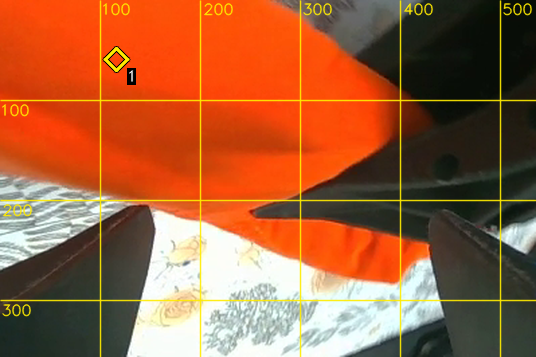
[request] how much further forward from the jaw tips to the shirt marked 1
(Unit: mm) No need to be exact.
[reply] 12
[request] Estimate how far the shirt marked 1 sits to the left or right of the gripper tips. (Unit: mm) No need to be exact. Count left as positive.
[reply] 39
